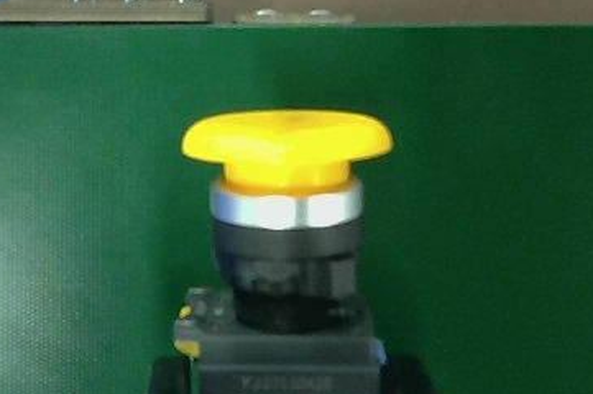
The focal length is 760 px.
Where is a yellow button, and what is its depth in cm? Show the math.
Location: (273, 151)
Edge pixels: (184, 152), (385, 152)
Size in the image = 385 - 184 = 201 px
Real size ~ 4.0 cm
Depth = focal length * real size / size in the image = 760 * 4.0 / 201 = 15.1 cm
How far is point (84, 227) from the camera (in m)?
0.195
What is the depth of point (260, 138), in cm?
14.5
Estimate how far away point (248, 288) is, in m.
0.147
